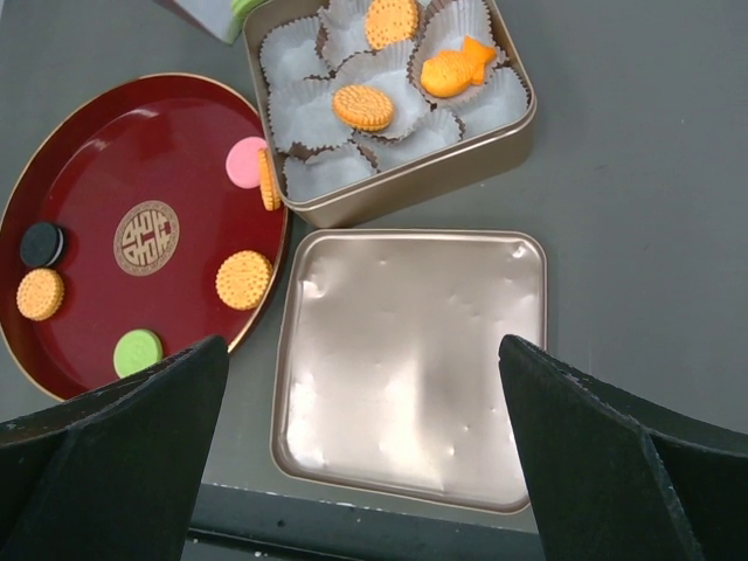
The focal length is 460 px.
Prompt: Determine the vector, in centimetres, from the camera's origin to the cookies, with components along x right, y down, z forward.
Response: (-0.8, -14.0, 35.8)

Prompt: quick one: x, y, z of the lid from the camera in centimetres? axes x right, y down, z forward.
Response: (2.5, 8.8, 32.3)

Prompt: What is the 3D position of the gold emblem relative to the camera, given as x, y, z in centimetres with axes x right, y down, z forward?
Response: (-20.6, -4.2, 41.3)

